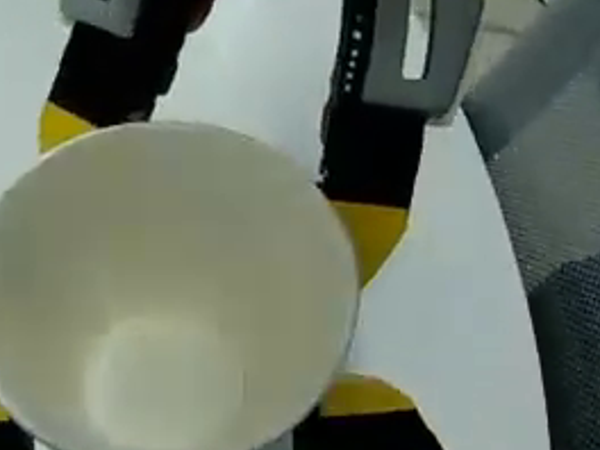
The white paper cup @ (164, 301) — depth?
0.10m, roughly.
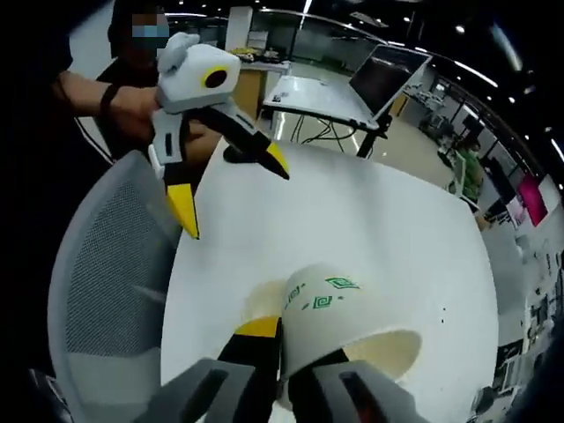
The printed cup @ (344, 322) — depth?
0.06m, roughly.
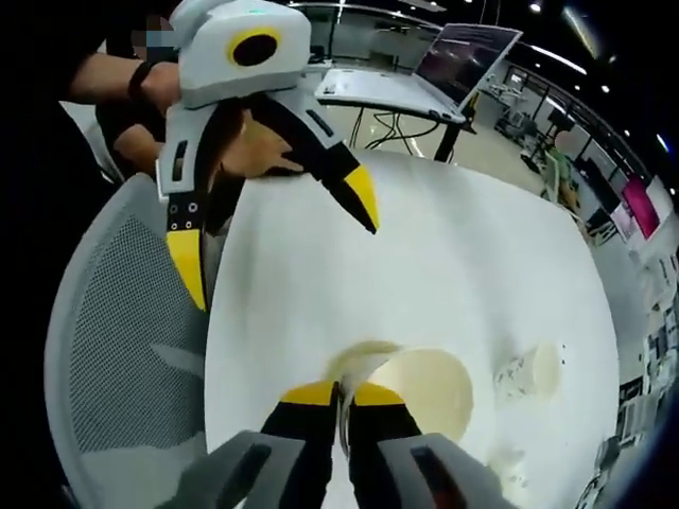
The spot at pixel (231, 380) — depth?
0.21m, roughly.
